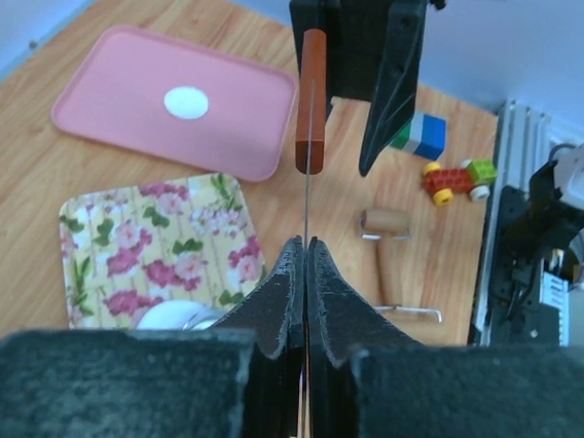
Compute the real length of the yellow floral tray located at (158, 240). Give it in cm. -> 21.7 cm
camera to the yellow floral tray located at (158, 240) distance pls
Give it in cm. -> 52.9 cm
